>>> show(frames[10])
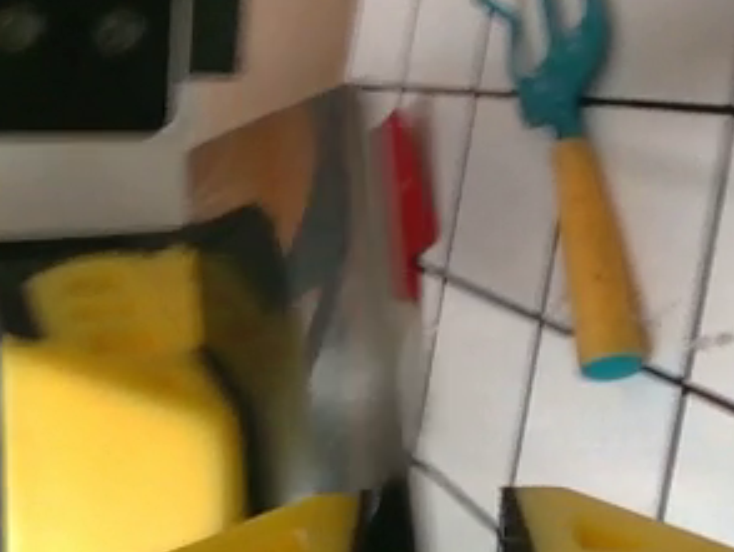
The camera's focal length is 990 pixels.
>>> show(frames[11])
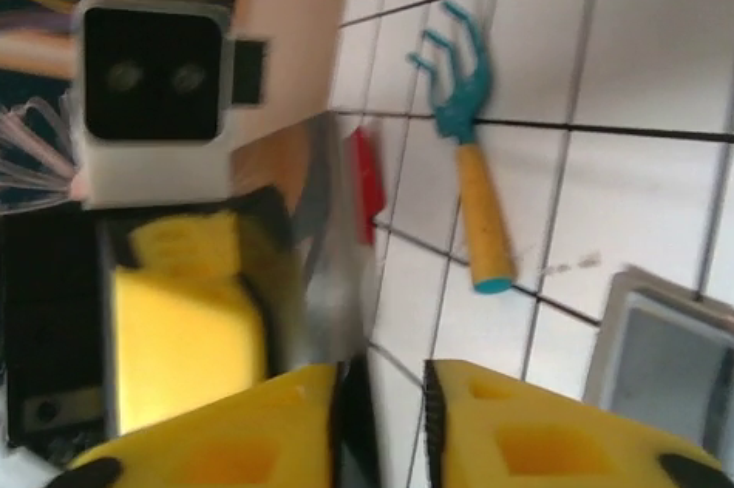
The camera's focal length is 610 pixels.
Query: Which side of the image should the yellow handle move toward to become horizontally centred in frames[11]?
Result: left
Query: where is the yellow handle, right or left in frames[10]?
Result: right
